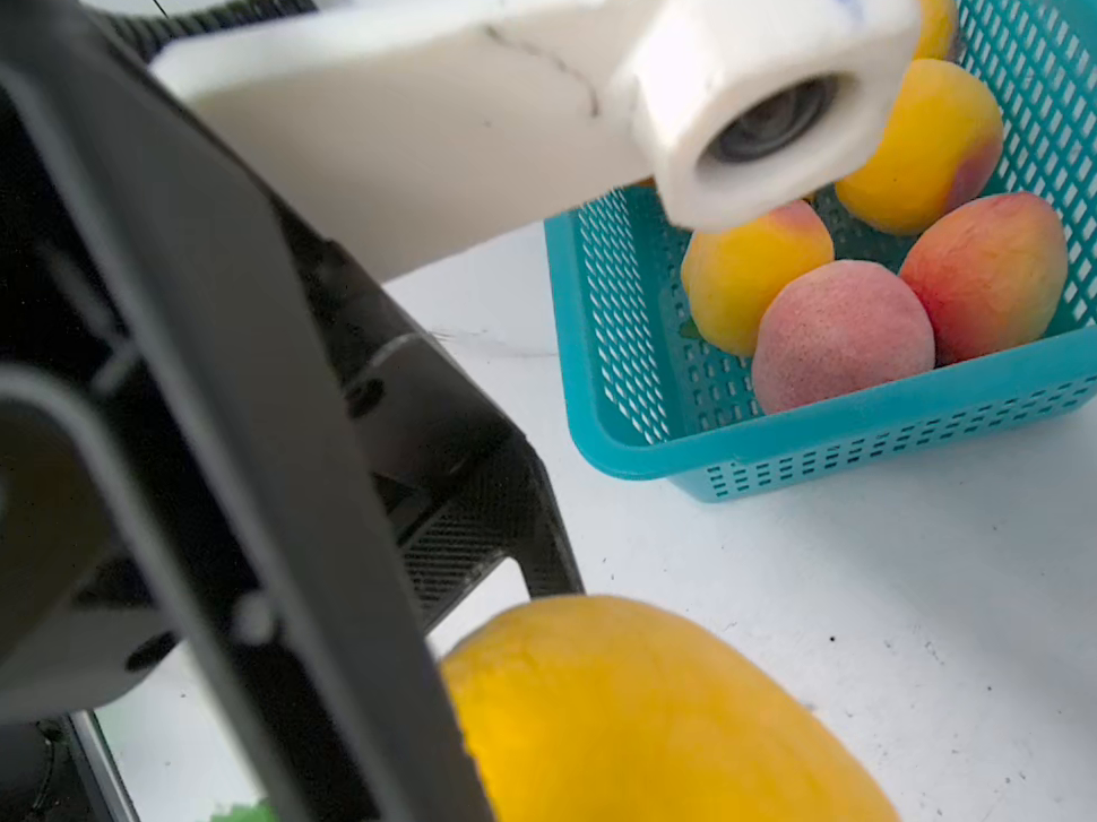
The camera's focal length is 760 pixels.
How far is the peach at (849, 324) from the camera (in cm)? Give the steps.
Actual span ≈ 7.0 cm
Opposite edges: (757, 350), (920, 306)
Span in the image = sqrt((920 - 757)^2 + (350 - 306)^2) = 169 px
Distance from the camera = focal length * actual span / span in the image = 760 * 7.0 / 169 = 31.5 cm
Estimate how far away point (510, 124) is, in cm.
9.4
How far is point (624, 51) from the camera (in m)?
0.090
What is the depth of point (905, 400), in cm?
27.6
